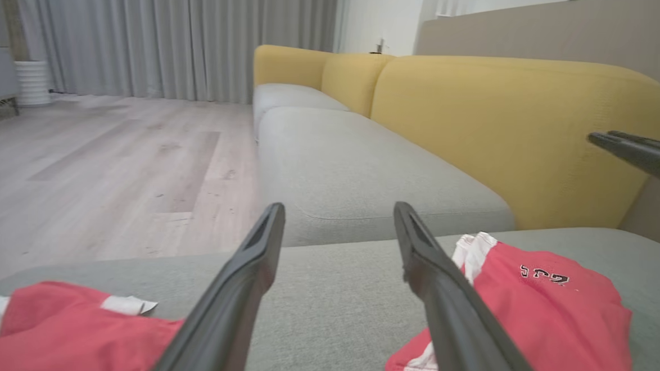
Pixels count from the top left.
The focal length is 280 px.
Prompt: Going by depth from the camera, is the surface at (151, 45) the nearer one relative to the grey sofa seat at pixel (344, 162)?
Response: No.

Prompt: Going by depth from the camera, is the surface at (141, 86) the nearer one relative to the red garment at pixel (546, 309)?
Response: No.

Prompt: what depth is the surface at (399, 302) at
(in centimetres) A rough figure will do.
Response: Around 27 cm.

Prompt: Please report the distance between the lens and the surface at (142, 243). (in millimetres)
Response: It's roughly 884 mm from the lens.

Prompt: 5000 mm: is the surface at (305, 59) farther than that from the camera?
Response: No.

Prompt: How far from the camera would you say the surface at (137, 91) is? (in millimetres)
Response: Estimated at 3033 mm.

